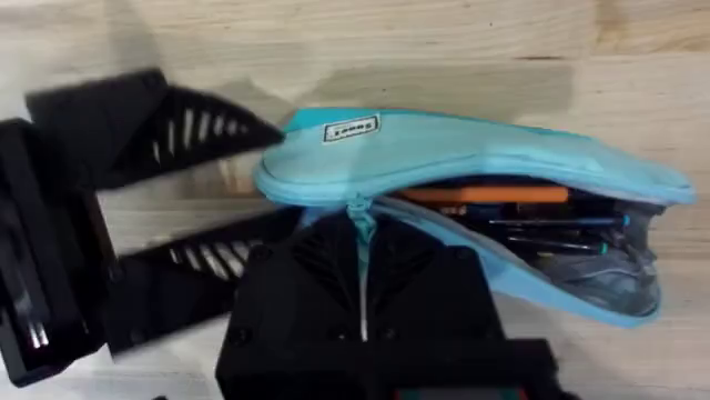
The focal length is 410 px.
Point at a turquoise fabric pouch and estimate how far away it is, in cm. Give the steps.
Position in the image: (356, 153)
Opposite edges: (260, 162), (645, 239)
Size in pixels = √((645 - 260)² + (239 - 162)²) = 393 px
True size ≈ 22.0 cm
Distance = focal length · true size / size in pixels = 410 · 22.0 / 393 = 23.0 cm
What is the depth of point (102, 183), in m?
0.16
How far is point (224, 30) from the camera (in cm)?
27.4
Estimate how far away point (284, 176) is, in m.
0.21
